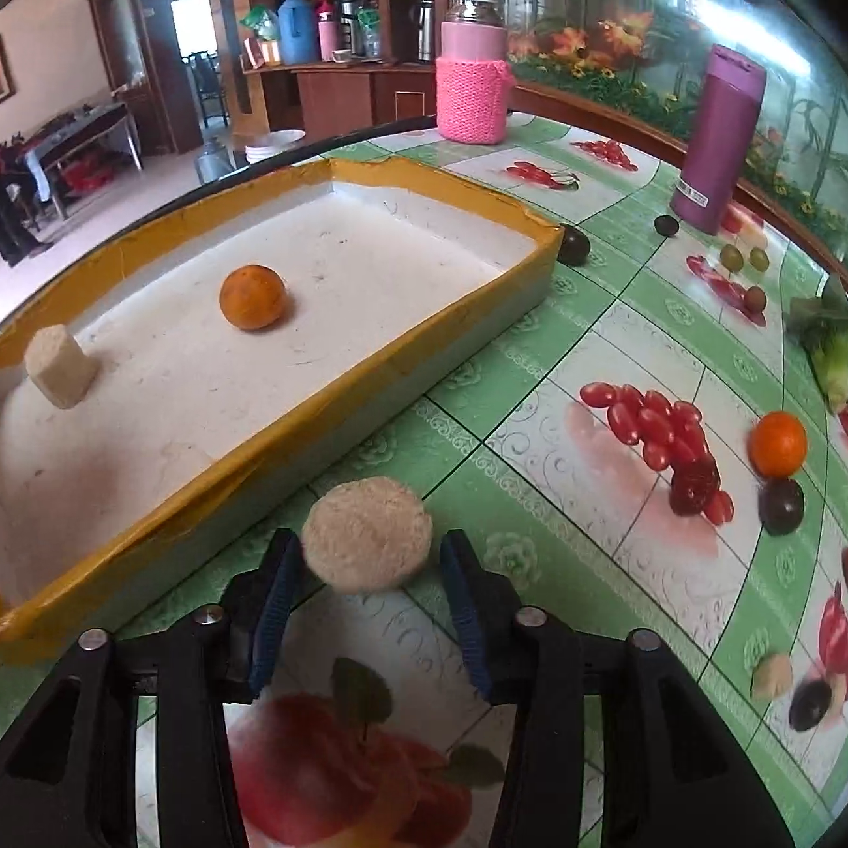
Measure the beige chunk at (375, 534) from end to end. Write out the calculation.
Real span ≈ 3.6 cm
Edges: (302, 543), (433, 527)
Span in pixels = √((433 − 302)² + (543 − 527)²) = 132 px
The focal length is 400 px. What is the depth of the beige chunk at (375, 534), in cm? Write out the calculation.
Distance from the camera = focal length × real span / span in pixels = 400 × 3.6 / 132 = 10.9 cm
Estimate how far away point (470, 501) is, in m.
0.137
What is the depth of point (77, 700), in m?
0.046
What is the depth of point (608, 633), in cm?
10.7
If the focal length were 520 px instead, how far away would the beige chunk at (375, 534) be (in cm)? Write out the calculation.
Distance from the camera = focal length × real span / span in pixels = 520 × 3.6 / 132 = 14.2 cm
